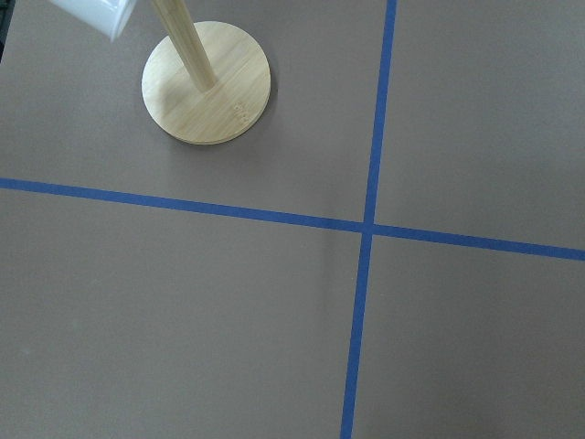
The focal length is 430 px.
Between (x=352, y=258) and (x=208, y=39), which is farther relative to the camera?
(x=208, y=39)

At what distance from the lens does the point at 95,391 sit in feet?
1.267

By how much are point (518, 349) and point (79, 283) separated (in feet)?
1.340

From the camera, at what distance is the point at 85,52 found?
0.439 m

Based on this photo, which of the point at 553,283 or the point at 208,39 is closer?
the point at 553,283

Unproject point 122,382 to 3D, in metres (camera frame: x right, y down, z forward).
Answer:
(-0.156, 0.146, 0.387)

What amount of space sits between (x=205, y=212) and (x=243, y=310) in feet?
0.328

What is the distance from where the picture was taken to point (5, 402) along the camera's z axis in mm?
387

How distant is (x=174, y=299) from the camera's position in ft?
1.302

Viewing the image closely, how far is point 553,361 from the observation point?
379 millimetres

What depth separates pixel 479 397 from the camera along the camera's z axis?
1.233 feet

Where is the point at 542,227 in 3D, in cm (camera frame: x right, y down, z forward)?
(23.3, 0.5, 39.7)

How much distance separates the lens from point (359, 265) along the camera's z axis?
39.7cm

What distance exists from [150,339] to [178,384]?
48mm

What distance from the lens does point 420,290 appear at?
392mm

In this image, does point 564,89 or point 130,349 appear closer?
point 130,349

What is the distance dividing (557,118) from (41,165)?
50.8cm

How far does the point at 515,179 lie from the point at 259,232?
0.250m

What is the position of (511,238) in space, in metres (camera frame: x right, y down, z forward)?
(0.204, 0.015, 0.396)

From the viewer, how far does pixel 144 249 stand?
0.405m

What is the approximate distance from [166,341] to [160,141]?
19.3cm
